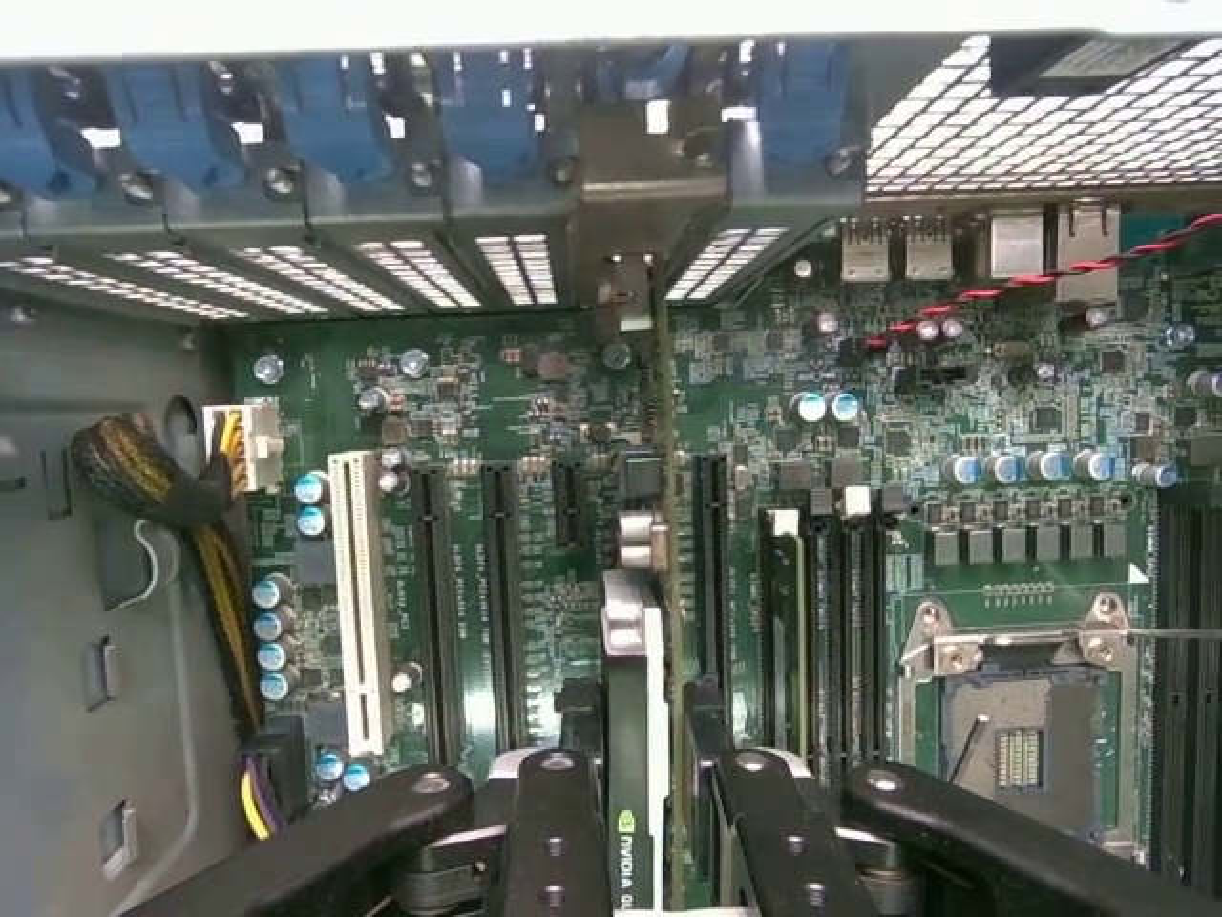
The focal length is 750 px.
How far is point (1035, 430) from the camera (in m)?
0.229
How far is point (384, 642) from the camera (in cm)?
22.3
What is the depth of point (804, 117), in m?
0.100
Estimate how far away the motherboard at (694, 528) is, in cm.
23.1
